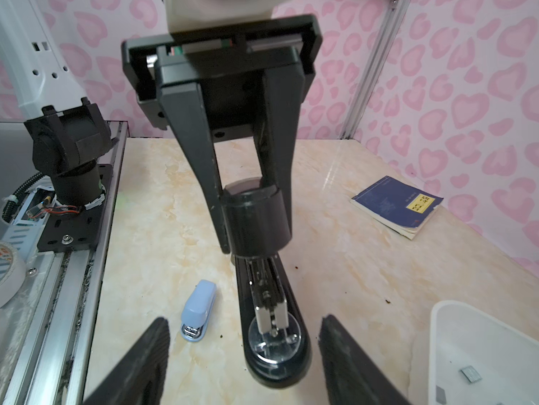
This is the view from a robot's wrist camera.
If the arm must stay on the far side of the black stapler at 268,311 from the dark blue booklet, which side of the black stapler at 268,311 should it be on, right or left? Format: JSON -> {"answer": "left"}
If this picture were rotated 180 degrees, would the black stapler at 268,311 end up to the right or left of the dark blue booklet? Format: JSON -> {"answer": "right"}
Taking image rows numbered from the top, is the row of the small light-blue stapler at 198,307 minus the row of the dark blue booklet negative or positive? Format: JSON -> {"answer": "positive"}
